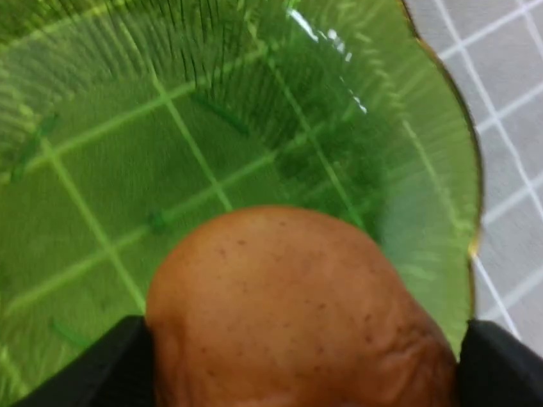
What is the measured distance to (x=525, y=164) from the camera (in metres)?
0.293

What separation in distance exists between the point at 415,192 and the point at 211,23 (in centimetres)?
11.0

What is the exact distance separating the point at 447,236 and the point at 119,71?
0.148 metres

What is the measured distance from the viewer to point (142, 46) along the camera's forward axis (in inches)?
8.95

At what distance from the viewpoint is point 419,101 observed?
0.248m

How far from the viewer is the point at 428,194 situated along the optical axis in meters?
0.245

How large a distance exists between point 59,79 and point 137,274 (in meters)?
0.076

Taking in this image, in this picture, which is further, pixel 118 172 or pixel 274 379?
pixel 118 172

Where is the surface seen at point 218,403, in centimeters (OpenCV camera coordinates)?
(-0.9, 3.4, 9.6)

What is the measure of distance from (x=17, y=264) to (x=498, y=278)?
0.211 m

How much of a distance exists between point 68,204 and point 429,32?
184 millimetres

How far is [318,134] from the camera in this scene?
248mm

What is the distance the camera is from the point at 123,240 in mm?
216

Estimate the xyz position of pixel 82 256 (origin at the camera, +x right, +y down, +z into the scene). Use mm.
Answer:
(-67, 19, 210)

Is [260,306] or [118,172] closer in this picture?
[260,306]

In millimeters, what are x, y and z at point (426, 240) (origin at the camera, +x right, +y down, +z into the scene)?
(66, 16, 243)

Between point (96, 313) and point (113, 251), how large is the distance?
0.076 feet

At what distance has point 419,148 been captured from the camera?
24.8 centimetres

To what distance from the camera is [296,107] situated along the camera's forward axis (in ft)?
0.806

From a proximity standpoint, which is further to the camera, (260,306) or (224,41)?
(224,41)

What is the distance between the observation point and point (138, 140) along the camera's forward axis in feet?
0.730
